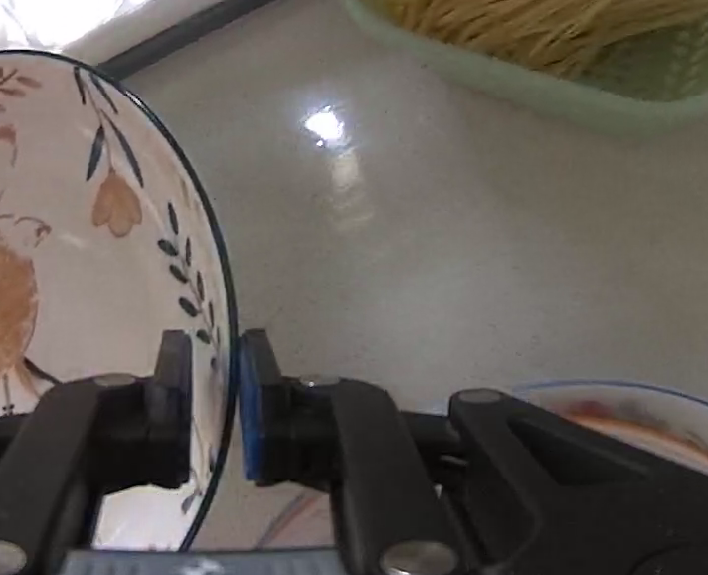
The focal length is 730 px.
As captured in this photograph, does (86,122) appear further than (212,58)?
No

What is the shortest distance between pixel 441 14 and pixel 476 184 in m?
0.059

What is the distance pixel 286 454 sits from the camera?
97 millimetres

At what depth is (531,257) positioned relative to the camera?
237 mm

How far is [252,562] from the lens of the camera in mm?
59

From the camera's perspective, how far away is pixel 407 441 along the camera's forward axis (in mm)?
84

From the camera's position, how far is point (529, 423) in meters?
0.089

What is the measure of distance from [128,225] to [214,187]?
109 mm

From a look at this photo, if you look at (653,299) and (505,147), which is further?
(505,147)

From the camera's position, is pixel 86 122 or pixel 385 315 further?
pixel 385 315

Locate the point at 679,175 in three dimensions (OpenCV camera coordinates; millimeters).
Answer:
(112, -33, 229)

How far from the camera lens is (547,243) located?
0.236 meters

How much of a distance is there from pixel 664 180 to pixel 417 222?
0.087m

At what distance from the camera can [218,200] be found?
0.271 meters

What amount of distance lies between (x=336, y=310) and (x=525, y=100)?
0.312 ft

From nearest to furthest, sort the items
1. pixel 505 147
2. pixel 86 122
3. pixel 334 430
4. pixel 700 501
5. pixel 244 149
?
1. pixel 700 501
2. pixel 334 430
3. pixel 86 122
4. pixel 505 147
5. pixel 244 149

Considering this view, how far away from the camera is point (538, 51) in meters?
0.226

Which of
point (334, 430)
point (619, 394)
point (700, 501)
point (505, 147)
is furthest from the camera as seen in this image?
point (505, 147)

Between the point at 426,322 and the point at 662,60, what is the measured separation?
0.410 feet

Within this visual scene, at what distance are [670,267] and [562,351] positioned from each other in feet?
0.148

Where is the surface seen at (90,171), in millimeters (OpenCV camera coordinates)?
(-64, -28, 169)

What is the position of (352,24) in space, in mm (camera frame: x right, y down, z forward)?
(1, -103, 275)

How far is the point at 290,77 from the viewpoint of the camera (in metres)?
0.277
